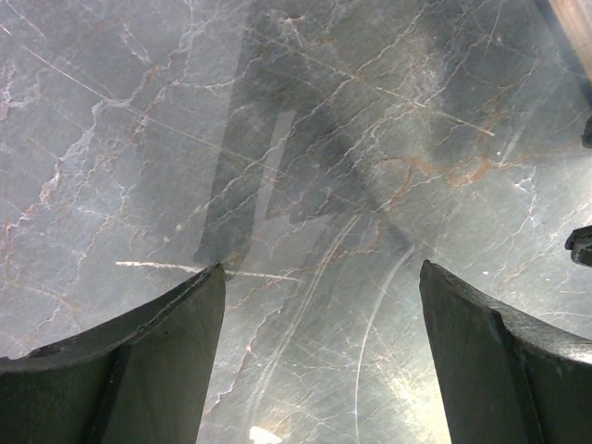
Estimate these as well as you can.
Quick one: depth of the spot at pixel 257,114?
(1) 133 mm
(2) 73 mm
1
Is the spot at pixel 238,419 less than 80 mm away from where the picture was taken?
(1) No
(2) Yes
1
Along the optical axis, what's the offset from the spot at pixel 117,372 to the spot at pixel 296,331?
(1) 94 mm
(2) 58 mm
1
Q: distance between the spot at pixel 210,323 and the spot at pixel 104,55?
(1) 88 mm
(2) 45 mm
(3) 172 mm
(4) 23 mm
1
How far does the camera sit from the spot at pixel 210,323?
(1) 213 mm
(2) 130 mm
2
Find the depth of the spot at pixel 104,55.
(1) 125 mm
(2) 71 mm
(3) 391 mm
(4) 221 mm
1
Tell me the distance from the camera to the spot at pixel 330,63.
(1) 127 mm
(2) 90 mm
1
